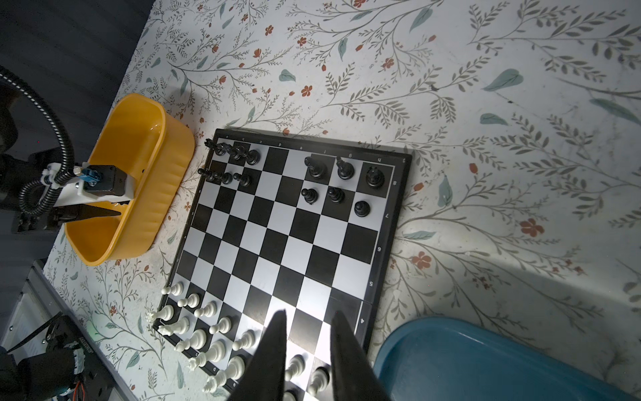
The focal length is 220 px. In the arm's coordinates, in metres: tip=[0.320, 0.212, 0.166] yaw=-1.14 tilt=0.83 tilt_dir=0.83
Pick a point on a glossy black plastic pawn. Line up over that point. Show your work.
Glossy black plastic pawn: at (346, 169)
Going straight down, the gripper lands at: (363, 290)
Gap right in the picture ≈ -0.005 m
Gap up in the picture ≈ 0.110 m
Picture right, in the arm's axes = (cos(yaw), sin(yaw)) = (cos(-1.14), sin(-1.14)) = (0.418, -0.909)
Picture up, in the arm's axes = (-sin(yaw), cos(yaw)) = (0.909, 0.418)
Move = gap right * picture right + gap up * picture up = -0.005 * (0.418, -0.909) + 0.110 * (0.909, 0.418) = (0.098, 0.051) m
New position = tip + move = (0.320, 0.212) + (0.098, 0.051) = (0.418, 0.263) m
Length of the move = sqrt(0.098^2 + 0.051^2) = 0.110 m
Lined up before moving (within 0.02 m)? 0.110 >= 0.02, so no
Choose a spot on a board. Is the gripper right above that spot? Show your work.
Board: at (270, 252)
Going straight down, the gripper lands at: (363, 290)
Gap right in the picture ≈ -0.105 m
Gap up in the picture ≈ 0.036 m
Picture right, in the arm's axes = (cos(yaw), sin(yaw)) = (cos(-1.14), sin(-1.14)) = (0.418, -0.909)
Picture up, in the arm's axes = (-sin(yaw), cos(yaw)) = (0.909, 0.418)
Move = gap right * picture right + gap up * picture up = -0.105 * (0.418, -0.909) + 0.036 * (0.909, 0.418) = (-0.011, 0.110) m
New position = tip + move = (0.320, 0.212) + (-0.011, 0.110) = (0.309, 0.322) m
Length of the move = sqrt((-0.011)^2 + 0.110^2) = 0.111 m
Lined up (within 0.02 m)? 0.111 >= 0.02, so no
